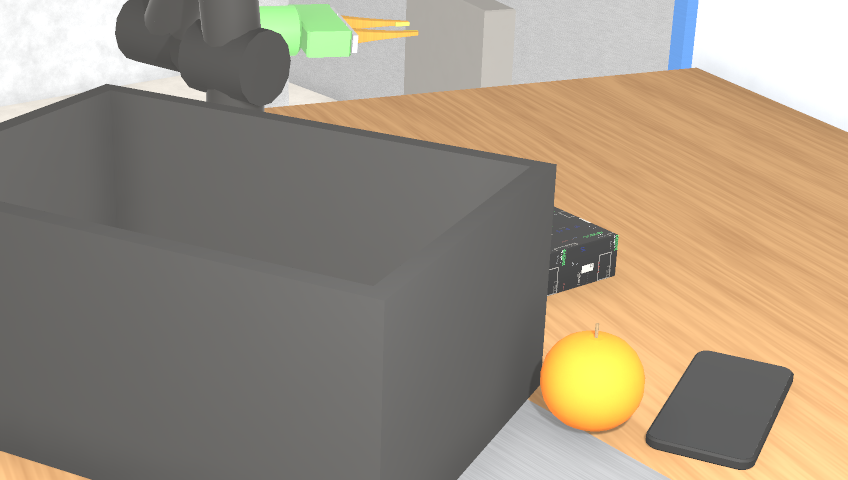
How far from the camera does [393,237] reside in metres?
1.01

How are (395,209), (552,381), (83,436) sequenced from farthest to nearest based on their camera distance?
(395,209), (552,381), (83,436)

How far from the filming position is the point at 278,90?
4.234ft

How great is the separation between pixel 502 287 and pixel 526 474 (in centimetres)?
12.2

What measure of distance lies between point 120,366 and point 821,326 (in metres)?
0.58

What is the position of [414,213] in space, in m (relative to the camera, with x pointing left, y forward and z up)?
(0.007, 0.999, 0.019)

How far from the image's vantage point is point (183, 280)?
2.591 ft

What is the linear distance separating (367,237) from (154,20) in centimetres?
46.1

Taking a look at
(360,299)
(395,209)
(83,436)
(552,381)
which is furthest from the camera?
(395,209)

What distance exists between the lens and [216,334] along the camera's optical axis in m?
0.79

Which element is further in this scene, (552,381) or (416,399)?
(552,381)

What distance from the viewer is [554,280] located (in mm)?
1162

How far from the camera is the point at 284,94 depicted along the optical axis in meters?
3.11

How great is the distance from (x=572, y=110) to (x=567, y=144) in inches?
5.35

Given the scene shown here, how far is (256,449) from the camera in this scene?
0.81 meters

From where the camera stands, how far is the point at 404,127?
5.217 ft

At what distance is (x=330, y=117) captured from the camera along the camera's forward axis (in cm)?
161.7

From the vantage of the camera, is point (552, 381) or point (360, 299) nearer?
point (360, 299)

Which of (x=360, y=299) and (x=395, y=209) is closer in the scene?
(x=360, y=299)

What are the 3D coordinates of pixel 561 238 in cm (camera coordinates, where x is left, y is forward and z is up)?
(-11.7, 118.1, 0.1)

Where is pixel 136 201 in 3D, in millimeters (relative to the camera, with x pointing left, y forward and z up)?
(230, 1109, 31)

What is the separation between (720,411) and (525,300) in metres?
0.16

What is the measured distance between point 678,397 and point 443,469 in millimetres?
211
